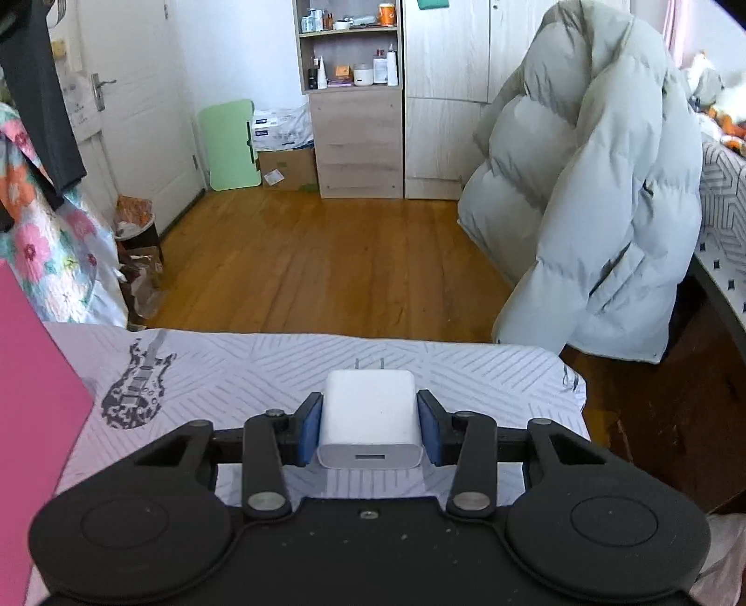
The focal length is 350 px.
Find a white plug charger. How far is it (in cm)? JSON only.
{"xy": [369, 413], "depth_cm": 12.5}
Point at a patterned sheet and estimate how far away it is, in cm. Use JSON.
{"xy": [224, 379], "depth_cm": 18.4}
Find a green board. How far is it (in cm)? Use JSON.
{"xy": [224, 125], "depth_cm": 181.0}
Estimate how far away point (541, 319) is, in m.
0.448
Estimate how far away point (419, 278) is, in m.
1.296
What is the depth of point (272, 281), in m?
1.330
